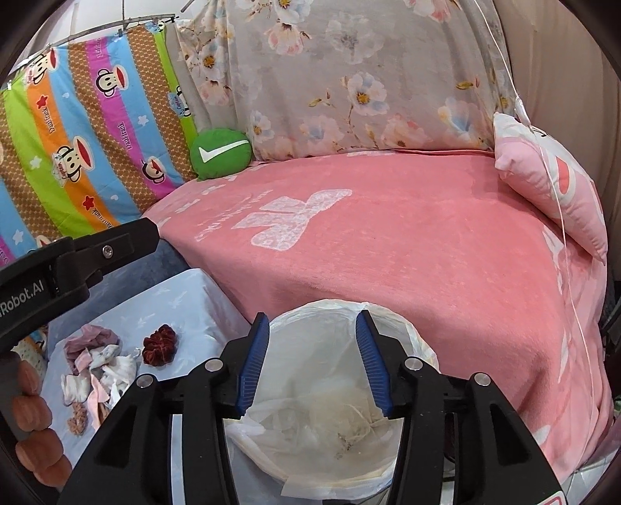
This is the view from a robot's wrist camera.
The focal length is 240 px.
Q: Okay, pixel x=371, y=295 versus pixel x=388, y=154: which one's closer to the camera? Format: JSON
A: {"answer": "pixel x=371, y=295"}
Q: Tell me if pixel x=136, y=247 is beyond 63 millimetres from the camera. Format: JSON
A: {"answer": true}
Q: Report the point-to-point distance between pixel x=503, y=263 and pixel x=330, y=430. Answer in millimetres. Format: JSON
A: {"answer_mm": 401}
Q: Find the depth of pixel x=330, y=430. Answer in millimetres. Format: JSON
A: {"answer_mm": 356}
